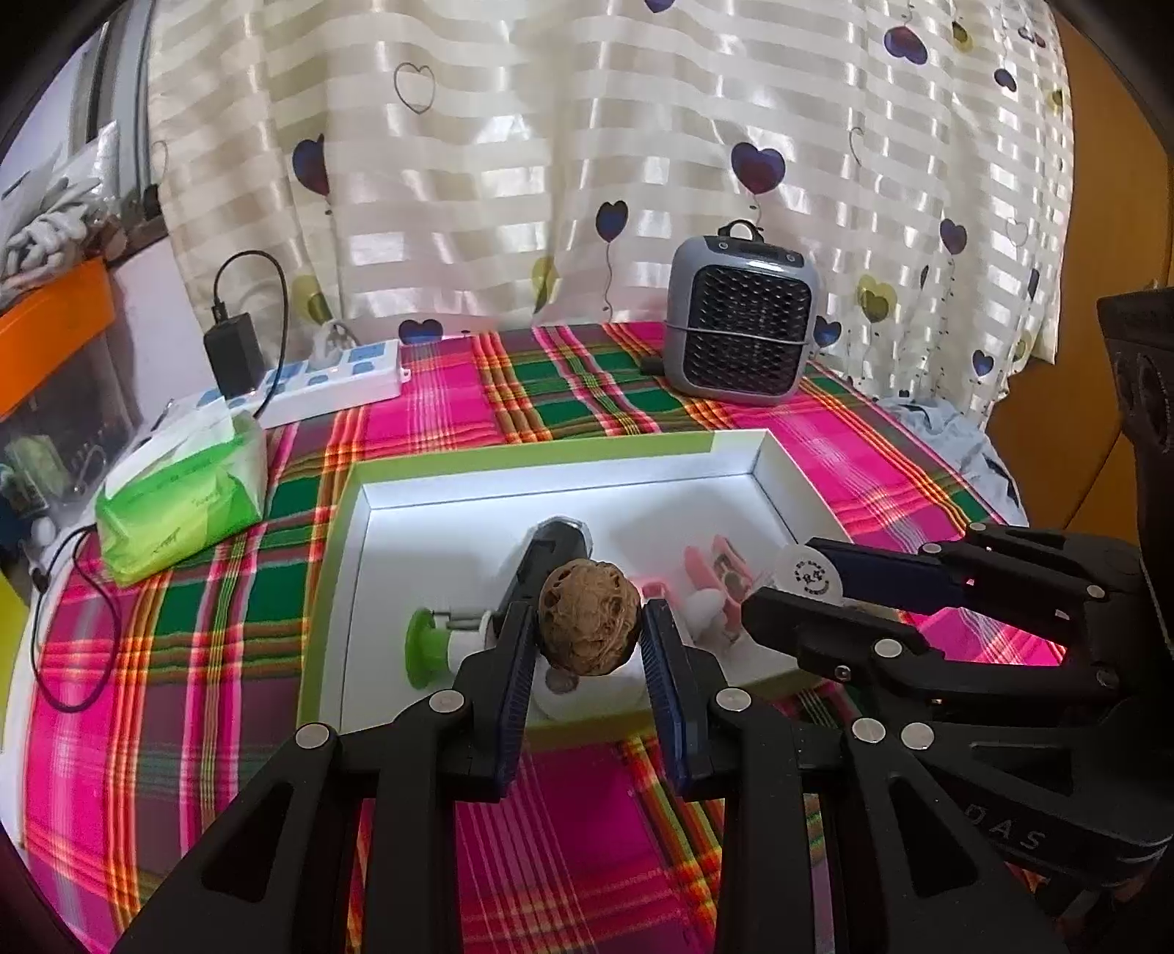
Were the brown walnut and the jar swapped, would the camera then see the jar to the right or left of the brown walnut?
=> left
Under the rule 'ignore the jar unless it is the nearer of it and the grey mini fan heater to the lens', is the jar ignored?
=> no
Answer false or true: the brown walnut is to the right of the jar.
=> false
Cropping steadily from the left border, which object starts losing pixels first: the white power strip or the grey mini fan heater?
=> the white power strip
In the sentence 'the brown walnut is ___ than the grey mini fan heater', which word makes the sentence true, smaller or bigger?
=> smaller
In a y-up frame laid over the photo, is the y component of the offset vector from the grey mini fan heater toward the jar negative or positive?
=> negative
